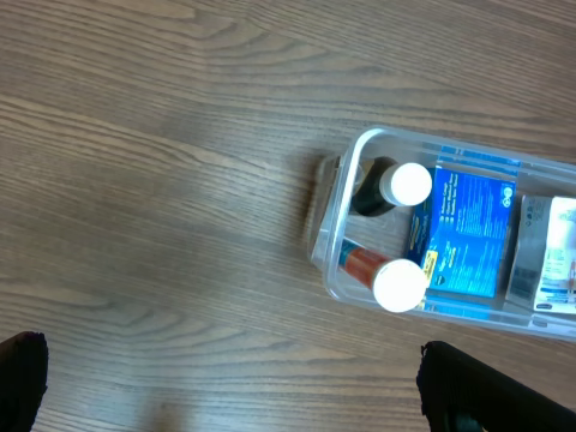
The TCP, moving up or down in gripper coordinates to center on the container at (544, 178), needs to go 4.2 cm down.
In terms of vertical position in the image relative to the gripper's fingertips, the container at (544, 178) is further up.
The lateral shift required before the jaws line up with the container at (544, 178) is 26.5 cm to the right.
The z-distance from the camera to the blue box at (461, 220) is 35.2 cm.
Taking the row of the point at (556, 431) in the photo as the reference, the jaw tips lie above it.
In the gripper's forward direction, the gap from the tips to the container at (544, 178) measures 23.8 cm.
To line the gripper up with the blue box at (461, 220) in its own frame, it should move 20.8 cm to the right and 8.5 cm down.
